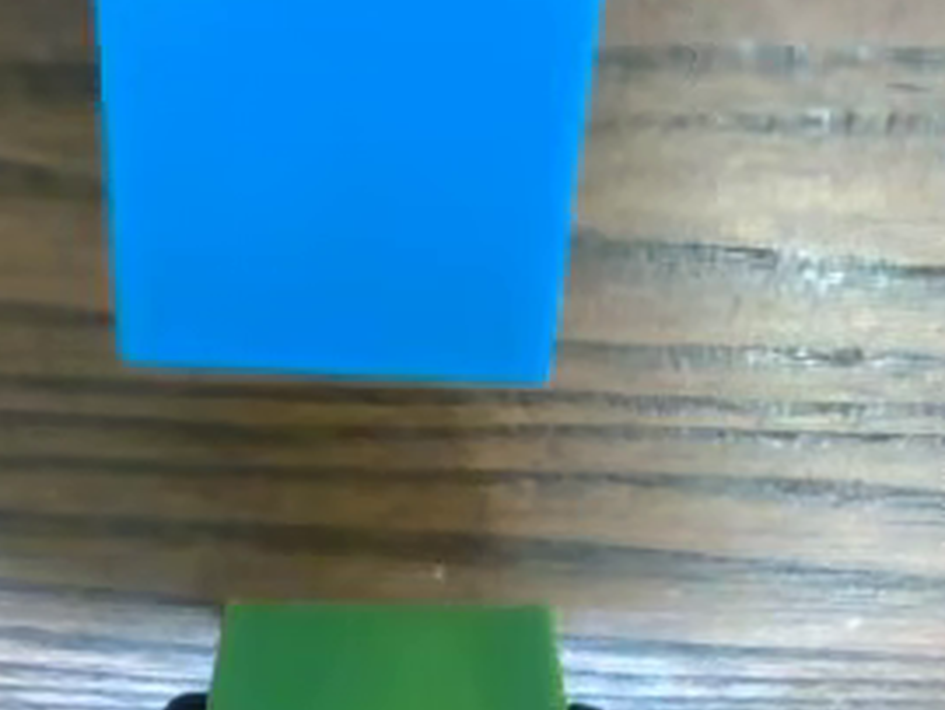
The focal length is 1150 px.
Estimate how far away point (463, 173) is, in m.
0.062
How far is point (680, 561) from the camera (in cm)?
10.9
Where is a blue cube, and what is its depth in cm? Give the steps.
Location: (348, 8)
Edges: (103, 106), (578, 131)
Apparent size = √((578 - 103)² + (131 - 106)²) = 476 px
Physical size ≈ 2.5 cm
Depth = focal length × physical size / apparent size = 1150 × 2.5 / 476 = 6.0 cm
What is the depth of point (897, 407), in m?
0.101
